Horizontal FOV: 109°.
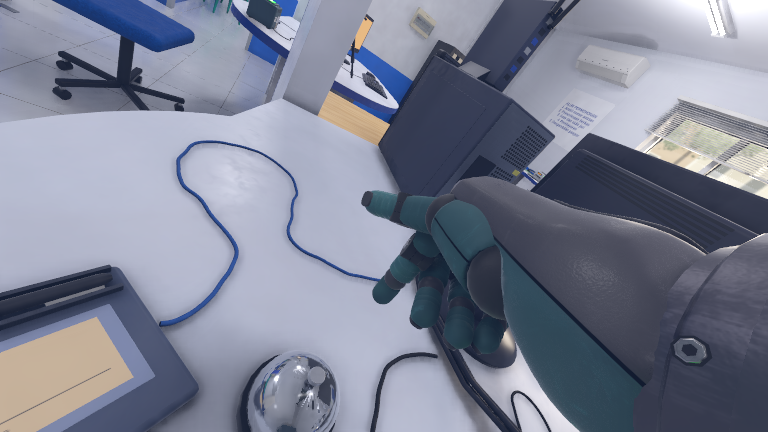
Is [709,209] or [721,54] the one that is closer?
[709,209]

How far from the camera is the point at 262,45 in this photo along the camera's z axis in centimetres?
364.5

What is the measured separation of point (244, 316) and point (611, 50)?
15.851 ft

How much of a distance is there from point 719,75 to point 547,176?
384.5 cm

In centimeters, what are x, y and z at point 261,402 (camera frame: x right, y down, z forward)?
(-9.5, 14.5, 21.5)

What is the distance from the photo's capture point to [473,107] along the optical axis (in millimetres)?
620

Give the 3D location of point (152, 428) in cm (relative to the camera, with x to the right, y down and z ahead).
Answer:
(-16.5, 15.1, 19.6)

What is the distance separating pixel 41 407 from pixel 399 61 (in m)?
4.717

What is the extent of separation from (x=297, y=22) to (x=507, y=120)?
268.9 centimetres

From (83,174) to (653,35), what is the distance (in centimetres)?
465.6

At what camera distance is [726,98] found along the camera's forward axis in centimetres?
261.7

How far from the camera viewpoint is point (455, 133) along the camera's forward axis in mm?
646

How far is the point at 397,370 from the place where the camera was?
344 millimetres

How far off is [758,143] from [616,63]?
161.1 cm

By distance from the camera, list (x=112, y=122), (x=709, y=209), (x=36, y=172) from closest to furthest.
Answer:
(x=36, y=172) → (x=709, y=209) → (x=112, y=122)

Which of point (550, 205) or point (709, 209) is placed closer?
point (550, 205)

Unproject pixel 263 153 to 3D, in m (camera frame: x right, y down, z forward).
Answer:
(-0.235, -0.122, 0.538)

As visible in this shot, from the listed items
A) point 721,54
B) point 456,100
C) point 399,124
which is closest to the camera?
point 456,100

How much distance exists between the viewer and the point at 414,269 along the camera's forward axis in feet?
0.500

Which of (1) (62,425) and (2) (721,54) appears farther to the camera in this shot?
(2) (721,54)

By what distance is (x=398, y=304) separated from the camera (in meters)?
0.435

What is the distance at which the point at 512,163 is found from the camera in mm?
643

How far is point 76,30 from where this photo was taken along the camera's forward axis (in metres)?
1.847
